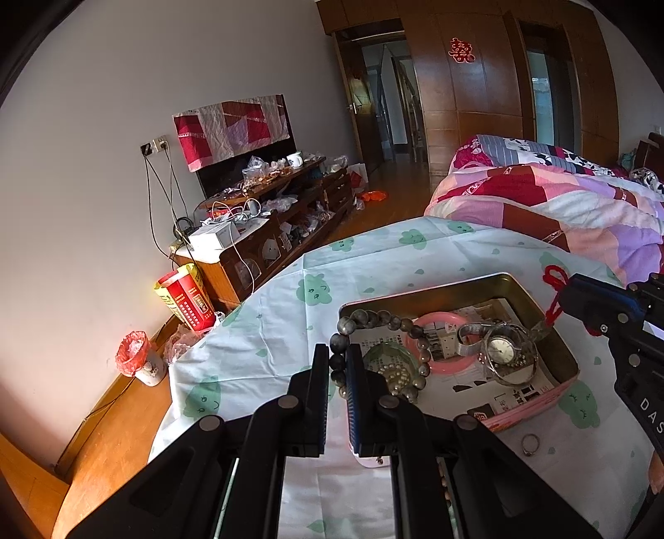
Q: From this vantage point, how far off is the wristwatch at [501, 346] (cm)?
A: around 18.8 centimeters
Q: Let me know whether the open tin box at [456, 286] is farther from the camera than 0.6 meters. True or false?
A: false
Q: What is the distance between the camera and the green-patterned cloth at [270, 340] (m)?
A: around 0.288 meters
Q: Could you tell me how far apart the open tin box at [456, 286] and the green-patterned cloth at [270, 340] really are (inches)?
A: around 8.5 inches
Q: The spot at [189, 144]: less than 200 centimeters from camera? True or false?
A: true
